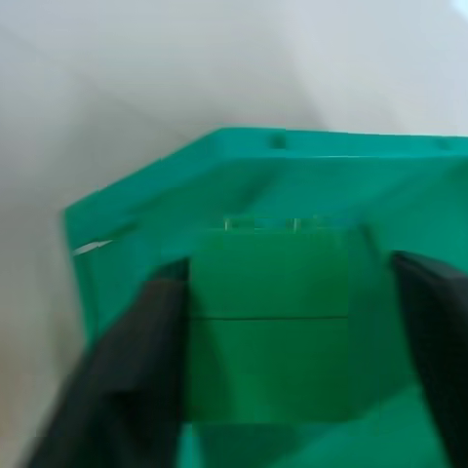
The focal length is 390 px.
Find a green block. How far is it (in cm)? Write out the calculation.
Location: (267, 312)
Edges: (271, 228), (271, 422)
Apparent span = 422 − 228 = 194 px
True span ≈ 4.3 cm
Distance = focal length × true span / apparent span = 390 × 4.3 / 194 = 8.6 cm
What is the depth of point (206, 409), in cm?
8.1
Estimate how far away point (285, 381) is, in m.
0.084
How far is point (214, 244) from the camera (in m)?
0.087
